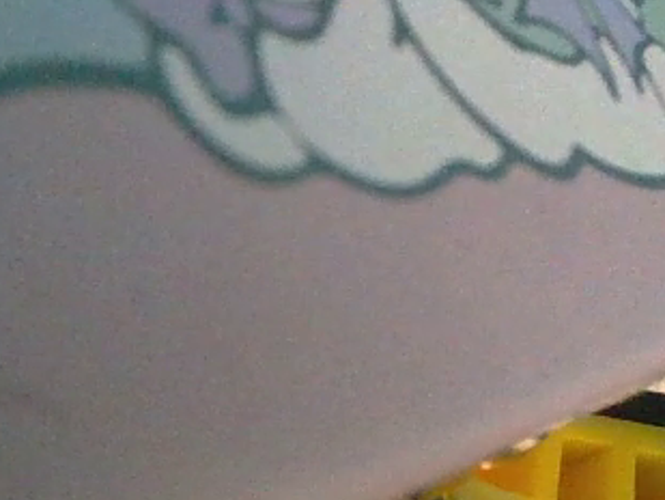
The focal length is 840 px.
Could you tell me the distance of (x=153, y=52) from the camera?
0.138ft

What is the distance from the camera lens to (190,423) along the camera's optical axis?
1.53 inches

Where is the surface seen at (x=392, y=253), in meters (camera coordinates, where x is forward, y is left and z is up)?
(0.048, -0.003, 0.000)

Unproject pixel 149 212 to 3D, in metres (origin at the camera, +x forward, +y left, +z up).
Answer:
(0.040, 0.009, 0.002)

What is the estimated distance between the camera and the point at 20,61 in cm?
3.8

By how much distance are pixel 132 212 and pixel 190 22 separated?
12 millimetres

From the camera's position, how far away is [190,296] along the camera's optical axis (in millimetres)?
40

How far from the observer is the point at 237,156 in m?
0.044

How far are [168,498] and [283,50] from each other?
2.5 centimetres

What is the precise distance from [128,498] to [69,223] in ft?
0.042

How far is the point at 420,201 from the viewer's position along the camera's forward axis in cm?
5.1

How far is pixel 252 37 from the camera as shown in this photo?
0.153 feet

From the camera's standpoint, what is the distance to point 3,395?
0.114 feet

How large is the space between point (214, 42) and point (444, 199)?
1.8 cm

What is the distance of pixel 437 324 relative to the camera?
0.161ft

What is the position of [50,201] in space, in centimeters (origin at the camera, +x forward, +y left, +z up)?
(3.7, 1.3, 0.2)
